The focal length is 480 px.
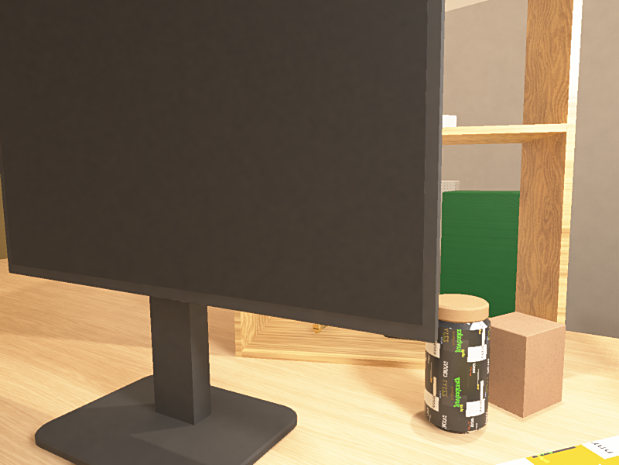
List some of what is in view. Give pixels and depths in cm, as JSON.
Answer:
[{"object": "box", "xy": [525, 363], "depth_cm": 49.2}, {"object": "monitor", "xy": [222, 188], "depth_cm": 41.1}, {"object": "jar", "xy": [459, 366], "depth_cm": 45.8}]

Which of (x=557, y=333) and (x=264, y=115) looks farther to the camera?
(x=557, y=333)

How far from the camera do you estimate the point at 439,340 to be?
465 millimetres

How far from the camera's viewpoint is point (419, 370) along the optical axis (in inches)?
24.64

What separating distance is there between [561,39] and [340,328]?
503 mm

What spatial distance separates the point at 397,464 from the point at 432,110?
12.01 inches

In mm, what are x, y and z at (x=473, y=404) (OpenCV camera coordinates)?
(158, 166, 462)

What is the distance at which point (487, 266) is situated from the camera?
163.1 cm

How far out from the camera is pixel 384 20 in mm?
324

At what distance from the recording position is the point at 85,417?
1.616 ft

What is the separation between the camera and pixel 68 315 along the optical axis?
35.22 inches

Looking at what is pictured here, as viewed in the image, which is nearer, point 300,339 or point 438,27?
point 438,27

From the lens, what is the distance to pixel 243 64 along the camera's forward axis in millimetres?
386

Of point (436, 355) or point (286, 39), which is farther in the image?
point (436, 355)

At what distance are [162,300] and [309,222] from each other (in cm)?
19.7

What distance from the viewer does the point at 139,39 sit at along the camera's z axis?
1.444 feet

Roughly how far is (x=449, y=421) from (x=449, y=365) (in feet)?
0.188

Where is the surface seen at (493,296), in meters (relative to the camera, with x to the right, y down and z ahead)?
(0.627, 0.218, 1.631)
